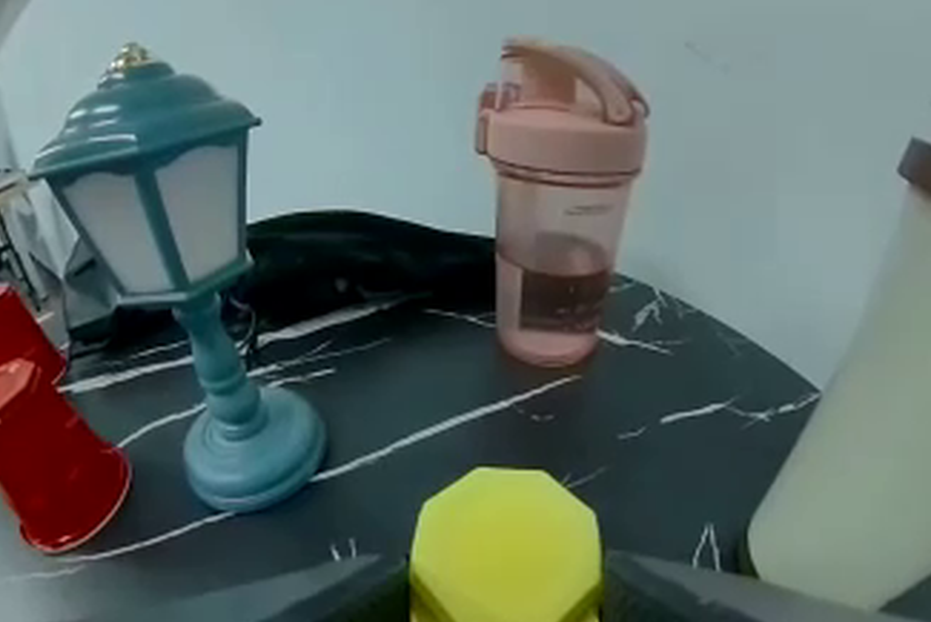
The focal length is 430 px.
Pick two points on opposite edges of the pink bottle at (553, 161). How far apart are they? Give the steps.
Physical span ≈ 18.2 cm
Endpoints: (507, 347), (581, 52)
Apparent span = sqrt((581 - 507)^2 + (347 - 52)^2) = 304 px
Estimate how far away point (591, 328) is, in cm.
27.6
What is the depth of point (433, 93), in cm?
39.5
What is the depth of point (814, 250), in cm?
31.1
